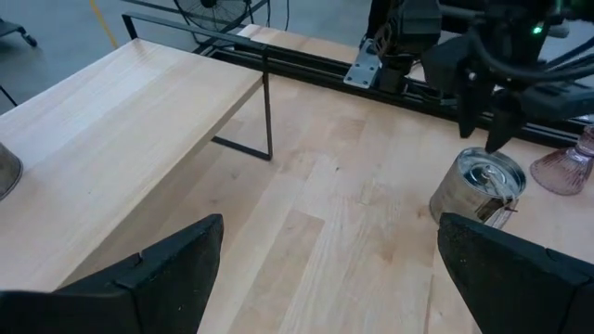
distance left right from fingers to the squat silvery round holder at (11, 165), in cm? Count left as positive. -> 24.2
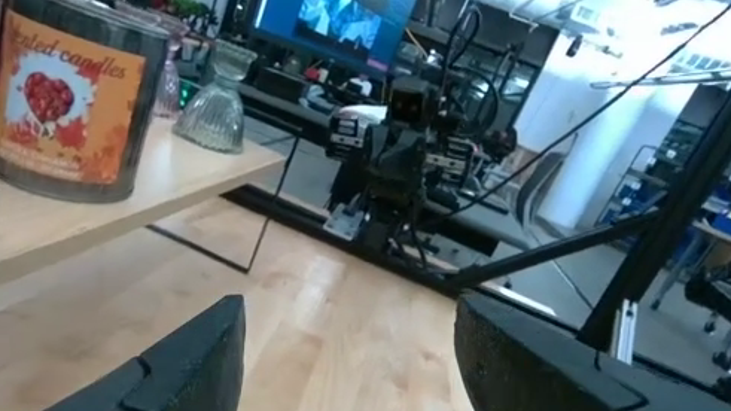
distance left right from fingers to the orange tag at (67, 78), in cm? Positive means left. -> 11.6
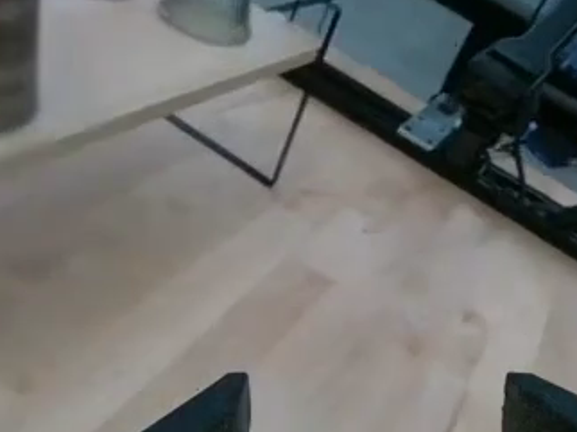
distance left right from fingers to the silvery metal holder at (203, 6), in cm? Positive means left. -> 9.2
